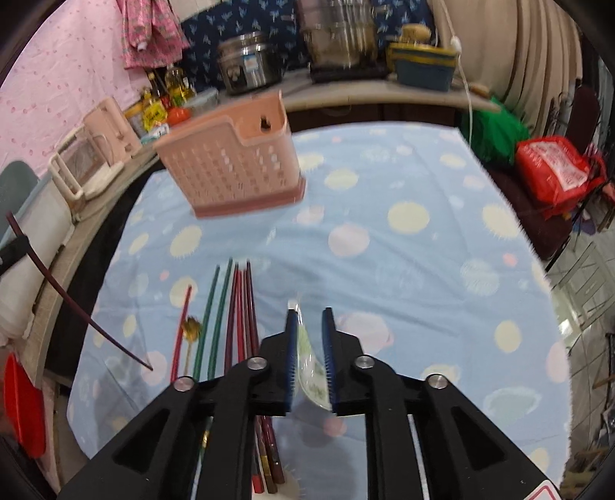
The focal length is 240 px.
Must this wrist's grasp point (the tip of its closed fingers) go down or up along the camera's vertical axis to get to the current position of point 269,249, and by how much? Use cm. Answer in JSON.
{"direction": "up", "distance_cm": 4.8}

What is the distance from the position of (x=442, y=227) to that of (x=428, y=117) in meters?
0.616

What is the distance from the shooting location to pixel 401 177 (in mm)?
316

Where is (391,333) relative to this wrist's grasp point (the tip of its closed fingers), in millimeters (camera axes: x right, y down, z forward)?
(71, 29, 66)

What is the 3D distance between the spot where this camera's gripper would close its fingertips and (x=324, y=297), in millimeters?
102

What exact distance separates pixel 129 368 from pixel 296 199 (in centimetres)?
32.8

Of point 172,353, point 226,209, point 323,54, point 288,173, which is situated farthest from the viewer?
point 323,54

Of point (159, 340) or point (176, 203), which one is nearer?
point (159, 340)

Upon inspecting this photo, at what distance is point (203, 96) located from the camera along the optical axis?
694mm

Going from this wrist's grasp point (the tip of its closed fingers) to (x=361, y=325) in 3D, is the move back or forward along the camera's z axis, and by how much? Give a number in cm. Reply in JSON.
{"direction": "forward", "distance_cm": 7.7}

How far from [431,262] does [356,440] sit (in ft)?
0.606

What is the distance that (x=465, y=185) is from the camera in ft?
0.936

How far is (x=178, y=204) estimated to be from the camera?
402 millimetres

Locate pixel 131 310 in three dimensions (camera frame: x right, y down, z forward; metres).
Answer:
(-0.260, 0.075, 0.272)

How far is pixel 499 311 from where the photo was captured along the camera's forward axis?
176 mm

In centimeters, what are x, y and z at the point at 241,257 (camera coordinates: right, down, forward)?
(-8.3, -0.2, 28.5)

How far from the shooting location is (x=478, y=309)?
18.5 centimetres

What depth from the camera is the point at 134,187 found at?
49.8cm

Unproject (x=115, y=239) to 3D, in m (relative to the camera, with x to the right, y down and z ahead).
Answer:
(-0.596, -0.061, 0.554)

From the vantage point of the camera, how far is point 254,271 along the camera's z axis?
0.268 m

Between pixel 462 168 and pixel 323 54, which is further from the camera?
pixel 323 54

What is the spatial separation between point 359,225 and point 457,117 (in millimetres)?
722

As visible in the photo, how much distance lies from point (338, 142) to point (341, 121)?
32.8 centimetres

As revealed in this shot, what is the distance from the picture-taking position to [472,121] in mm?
587

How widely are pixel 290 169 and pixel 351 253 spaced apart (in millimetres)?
135

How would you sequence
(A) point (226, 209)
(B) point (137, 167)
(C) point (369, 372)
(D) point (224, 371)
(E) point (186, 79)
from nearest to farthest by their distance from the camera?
(C) point (369, 372) < (D) point (224, 371) < (A) point (226, 209) < (B) point (137, 167) < (E) point (186, 79)

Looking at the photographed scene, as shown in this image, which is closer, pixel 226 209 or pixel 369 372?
pixel 369 372
